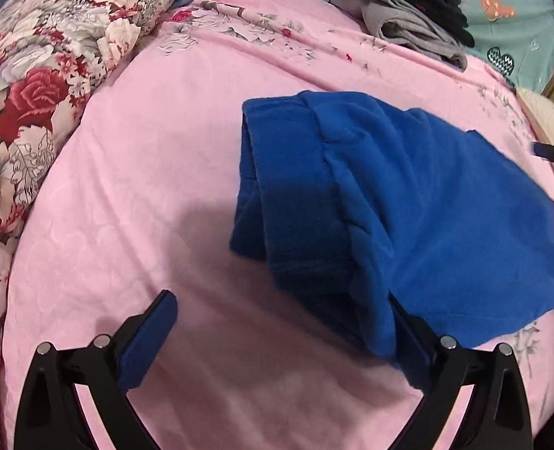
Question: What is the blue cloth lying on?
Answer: It is lying on a pink sheet with some printed designs on it.

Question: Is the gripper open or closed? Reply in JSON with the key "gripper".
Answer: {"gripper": "open"}

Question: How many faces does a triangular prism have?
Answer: Five faces

Question: What's the camera depth reading for the spot at pixel (268, 364) (cm)?
Answer: 10 cm.

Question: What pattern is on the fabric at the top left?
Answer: Red roses and other flowers

